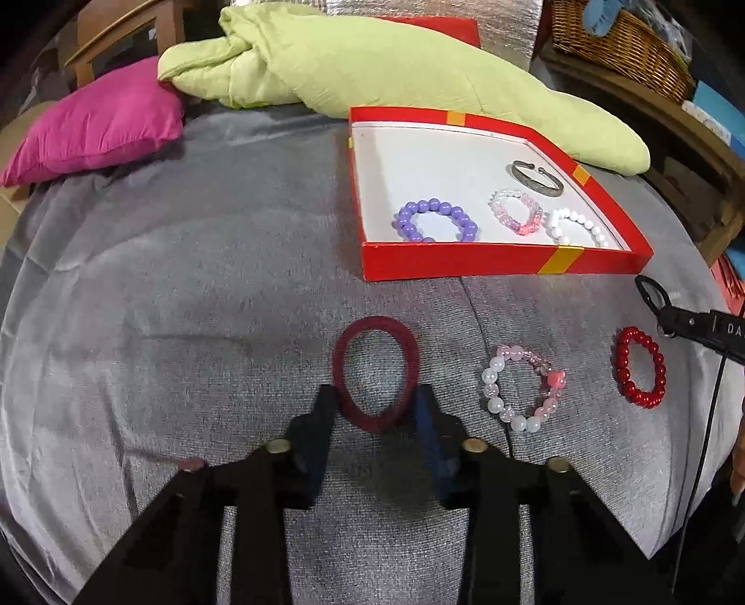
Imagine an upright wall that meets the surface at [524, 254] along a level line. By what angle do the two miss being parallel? about 3 degrees
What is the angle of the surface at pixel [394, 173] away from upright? about 88 degrees
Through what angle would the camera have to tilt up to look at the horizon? about 53 degrees
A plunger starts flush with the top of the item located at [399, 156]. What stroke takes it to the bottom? about 2 cm
